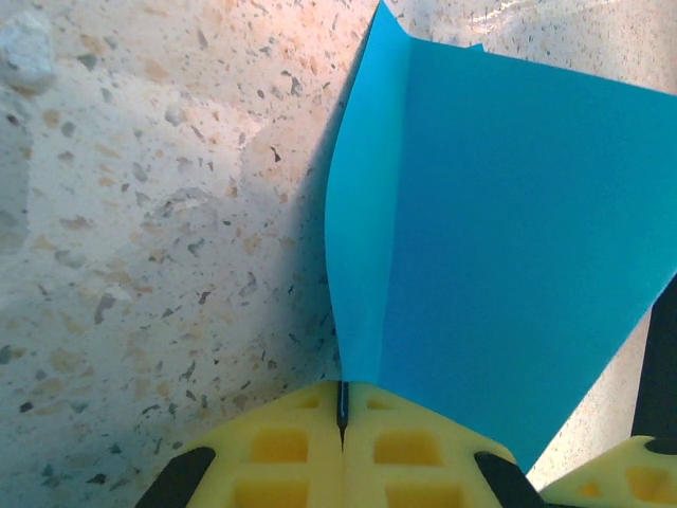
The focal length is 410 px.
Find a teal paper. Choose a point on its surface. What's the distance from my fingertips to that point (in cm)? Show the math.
Where the fingertips would meet: at (344, 404), depth ≈ 9.3 cm
Teal paper: at (501, 196), depth ≈ 9.3 cm
Forward = object depth - fingertip depth = 9.3 - 9.3 = 0.0 cm
Right of the fingertips ≈ 3.6 cm
Down from the fingertips ≈ -4.7 cm
Distance = sqrt(forward^2 + right^2 + down^2) = sqrt(0.0^2 + 3.6^2 + (-4.7)^2) = 5.9 cm
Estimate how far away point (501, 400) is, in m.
0.093
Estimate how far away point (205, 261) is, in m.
0.078
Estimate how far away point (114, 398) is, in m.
0.069
